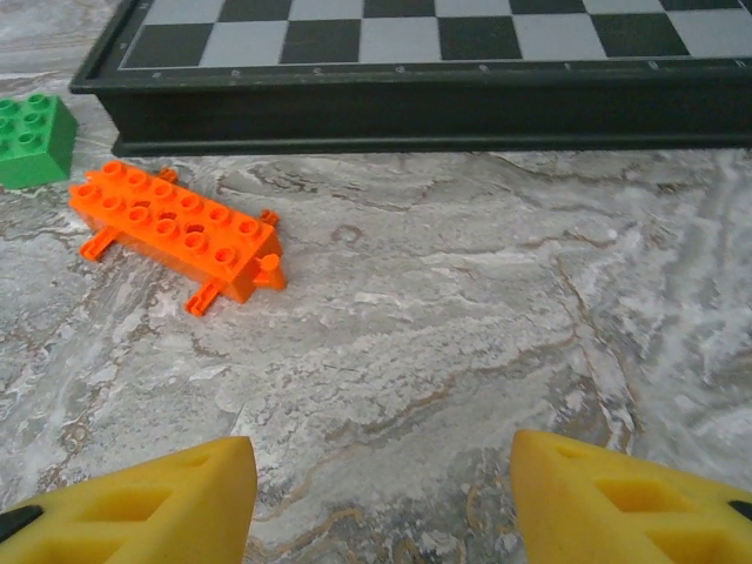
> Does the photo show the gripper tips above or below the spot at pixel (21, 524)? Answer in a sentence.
The gripper tips appear above the spot at pixel (21, 524) in the photo.
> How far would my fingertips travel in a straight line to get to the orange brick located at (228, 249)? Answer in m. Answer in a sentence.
I estimate 0.122 m.
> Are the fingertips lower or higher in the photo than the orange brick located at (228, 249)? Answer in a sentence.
In the photo, the fingertips appear lower than the orange brick located at (228, 249).
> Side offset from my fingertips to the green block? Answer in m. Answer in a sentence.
It comes to 0.177 m to the left.
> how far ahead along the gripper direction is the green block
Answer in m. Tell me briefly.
0.180 m more.
